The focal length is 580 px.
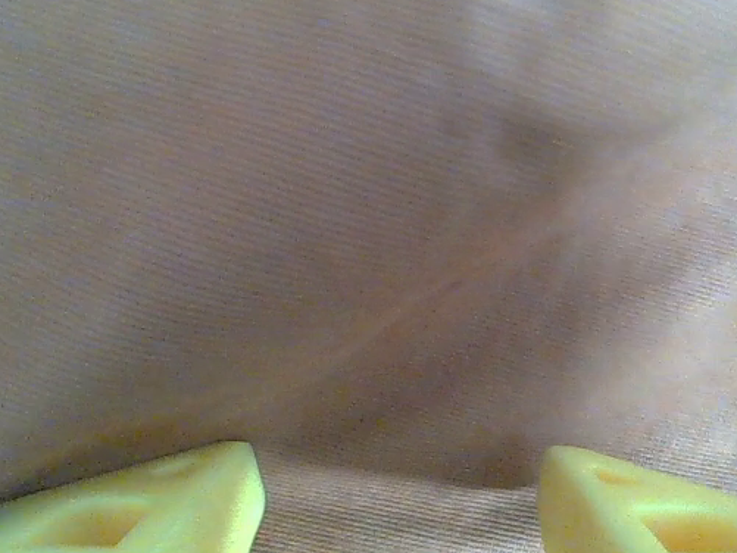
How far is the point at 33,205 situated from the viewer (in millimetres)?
82

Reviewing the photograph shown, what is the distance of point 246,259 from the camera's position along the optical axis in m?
0.088

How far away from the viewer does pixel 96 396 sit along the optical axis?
89 mm

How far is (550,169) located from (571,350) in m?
0.030

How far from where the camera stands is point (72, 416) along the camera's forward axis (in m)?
0.090

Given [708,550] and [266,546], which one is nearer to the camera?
[708,550]

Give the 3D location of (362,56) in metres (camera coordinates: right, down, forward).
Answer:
(-0.001, -0.032, 0.083)

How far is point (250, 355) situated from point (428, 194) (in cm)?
3.7

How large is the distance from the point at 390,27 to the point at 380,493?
7.5cm

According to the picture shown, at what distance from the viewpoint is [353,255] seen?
0.293ft

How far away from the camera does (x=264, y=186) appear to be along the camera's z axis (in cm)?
8.5

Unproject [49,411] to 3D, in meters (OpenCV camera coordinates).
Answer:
(-0.048, 0.020, 0.089)

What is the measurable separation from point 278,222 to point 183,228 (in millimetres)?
14

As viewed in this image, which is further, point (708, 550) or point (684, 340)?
point (684, 340)

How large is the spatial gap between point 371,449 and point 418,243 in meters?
0.035

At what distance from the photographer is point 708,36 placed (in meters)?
0.086

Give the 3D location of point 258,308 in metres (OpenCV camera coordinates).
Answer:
(-0.017, 0.005, 0.090)

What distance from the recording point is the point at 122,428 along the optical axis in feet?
0.295

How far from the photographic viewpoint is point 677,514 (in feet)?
0.231

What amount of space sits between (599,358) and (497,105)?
4.5cm
